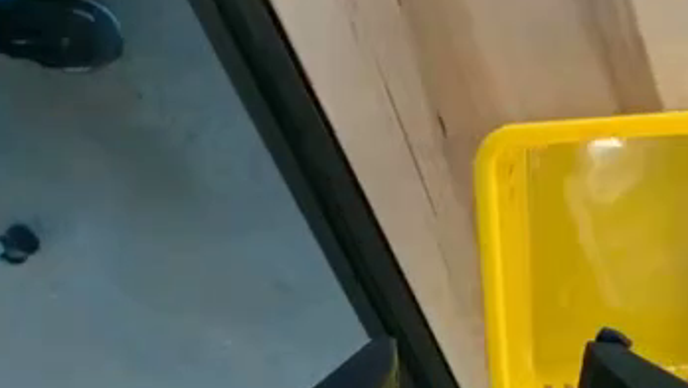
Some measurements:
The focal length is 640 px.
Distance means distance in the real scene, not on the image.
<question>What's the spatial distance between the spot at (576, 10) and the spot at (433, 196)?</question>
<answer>68mm.</answer>
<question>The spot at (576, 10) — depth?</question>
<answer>178mm.</answer>
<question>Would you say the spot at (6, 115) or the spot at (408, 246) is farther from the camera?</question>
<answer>The spot at (6, 115).</answer>
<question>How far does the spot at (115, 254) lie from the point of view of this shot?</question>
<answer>811mm.</answer>
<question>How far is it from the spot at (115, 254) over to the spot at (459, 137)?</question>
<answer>695mm.</answer>
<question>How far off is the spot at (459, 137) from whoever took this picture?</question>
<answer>194mm.</answer>
